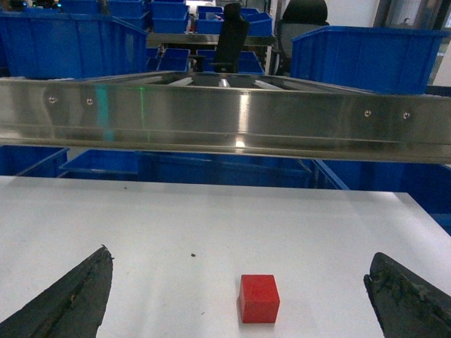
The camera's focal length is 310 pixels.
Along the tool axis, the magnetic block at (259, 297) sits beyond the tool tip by 13.3 cm.
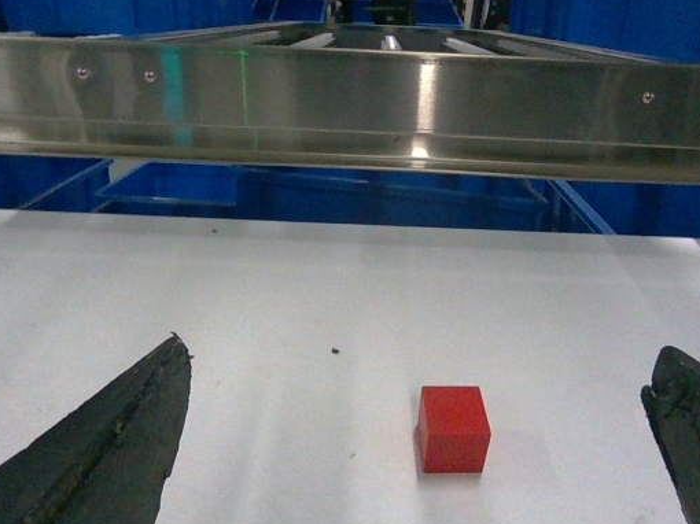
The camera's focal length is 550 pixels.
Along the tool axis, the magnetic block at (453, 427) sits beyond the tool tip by 13.3 cm.
